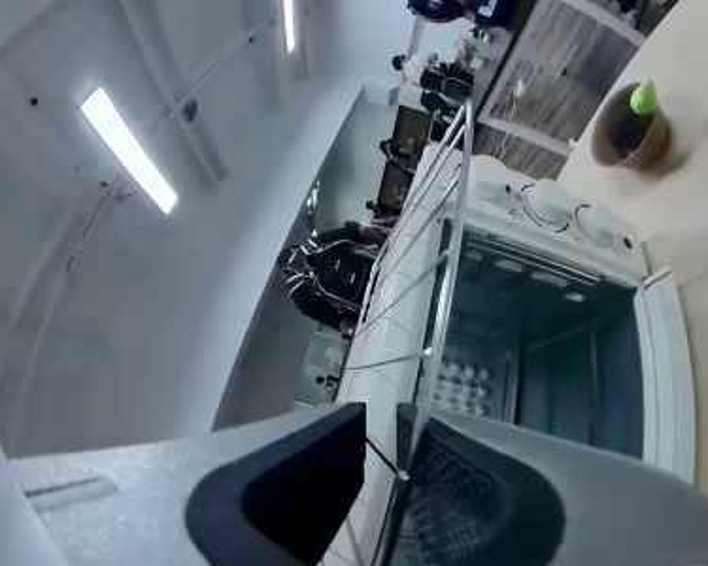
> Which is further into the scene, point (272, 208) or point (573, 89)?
Point (272, 208).
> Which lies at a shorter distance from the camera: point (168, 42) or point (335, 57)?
Point (168, 42).
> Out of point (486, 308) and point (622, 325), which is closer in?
Point (622, 325).
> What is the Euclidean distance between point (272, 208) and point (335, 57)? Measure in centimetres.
Approximately 297 centimetres.
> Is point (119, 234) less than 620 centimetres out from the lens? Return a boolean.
True
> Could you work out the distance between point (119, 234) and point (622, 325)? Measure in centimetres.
Approximately 364 centimetres.
